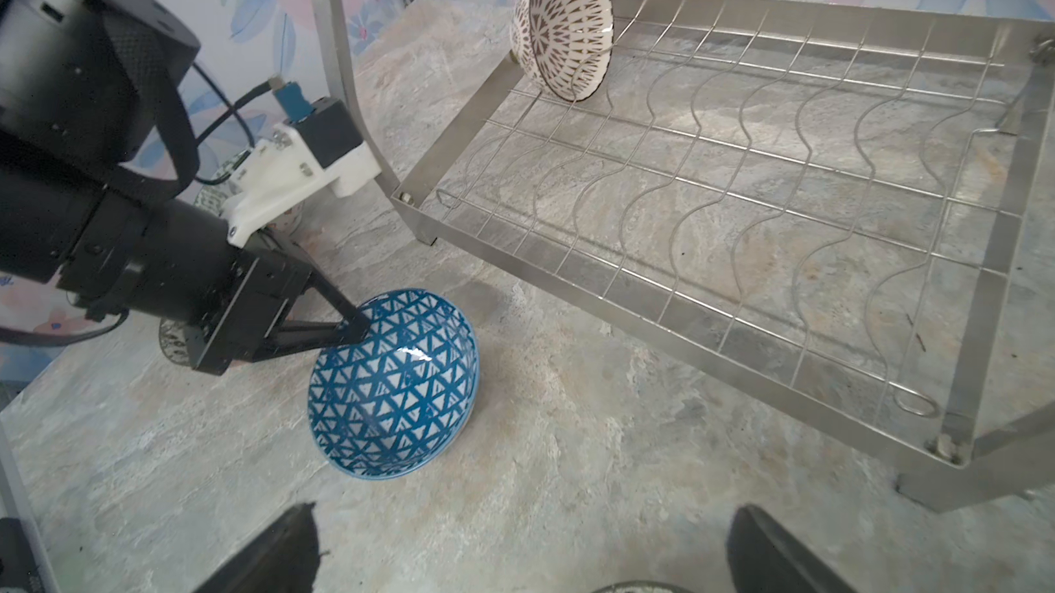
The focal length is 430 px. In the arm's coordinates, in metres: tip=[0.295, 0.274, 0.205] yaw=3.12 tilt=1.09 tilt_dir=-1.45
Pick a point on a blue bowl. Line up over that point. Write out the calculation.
Blue bowl: pixel (391, 388)
Going straight down, the gripper lands at: (606, 570)
Error right in the image ≈ -0.137 m
Error up in the image ≈ 0.105 m
Image right, in the arm's axes = (cos(yaw), sin(yaw)) = (cos(3.12), sin(3.12)) = (-1.000, 0.022)
Image up, in the arm's axes = (-sin(yaw), cos(yaw)) = (-0.022, -1.000)
Move = error right * image right + error up * image up = -0.137 * (-1.000, 0.022) + 0.105 * (-0.022, -1.000) = (0.135, -0.108) m
Goal = tip + move = (0.295, 0.274) + (0.135, -0.108) = (0.430, 0.166) m
Length of the move = sqrt(0.135^2 + (-0.108)^2) = 0.173 m
Lined up to begin with (within 0.02 m)? 0.173 >= 0.02, so no
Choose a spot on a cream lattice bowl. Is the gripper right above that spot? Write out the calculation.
Cream lattice bowl: pixel (564, 18)
Going straight down, the gripper lands at: (606, 570)
Error right in the image ≈ 0.016 m (measured parallel to the ground, though from here the point appears left of the landing spot)
Error up in the image ≈ 0.412 m
Image right, in the arm's axes = (cos(yaw), sin(yaw)) = (cos(3.12), sin(3.12)) = (-1.000, 0.022)
Image up, in the arm's axes = (-sin(yaw), cos(yaw)) = (-0.022, -1.000)
Move = error right * image right + error up * image up = 0.016 * (-1.000, 0.022) + 0.412 * (-0.022, -1.000) = (-0.025, -0.412) m
Goal = tip + move = (0.295, 0.274) + (-0.025, -0.412) = (0.270, -0.138) m
Length of the move = sqrt((-0.025)^2 + (-0.412)^2) = 0.413 m
Lined up (within 0.02 m)? 0.413 >= 0.02, so no
